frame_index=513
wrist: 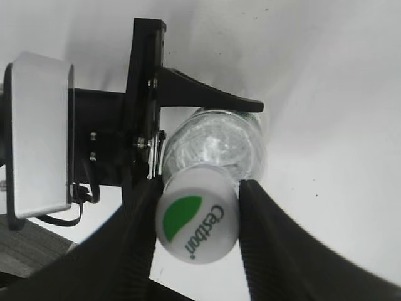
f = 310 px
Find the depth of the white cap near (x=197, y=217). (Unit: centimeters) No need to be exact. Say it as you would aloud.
Ten centimetres.

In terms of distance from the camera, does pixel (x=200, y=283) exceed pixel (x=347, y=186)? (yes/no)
Yes.

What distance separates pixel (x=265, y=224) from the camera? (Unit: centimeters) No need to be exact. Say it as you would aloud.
Nine centimetres.

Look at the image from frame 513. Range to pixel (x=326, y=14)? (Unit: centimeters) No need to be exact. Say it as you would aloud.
Twenty-four centimetres.

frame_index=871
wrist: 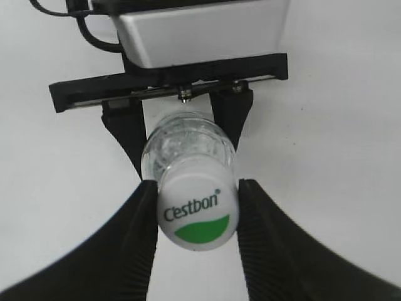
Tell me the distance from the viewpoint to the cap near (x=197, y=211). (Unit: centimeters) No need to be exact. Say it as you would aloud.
Eleven centimetres.

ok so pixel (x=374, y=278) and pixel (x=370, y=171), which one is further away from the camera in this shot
Pixel (x=370, y=171).

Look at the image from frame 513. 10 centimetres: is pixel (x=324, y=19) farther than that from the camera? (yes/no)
Yes.

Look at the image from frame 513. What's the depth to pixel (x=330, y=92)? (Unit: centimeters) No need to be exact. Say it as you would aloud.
Twenty-five centimetres.

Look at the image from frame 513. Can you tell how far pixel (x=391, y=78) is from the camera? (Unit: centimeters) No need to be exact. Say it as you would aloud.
Twenty-four centimetres.

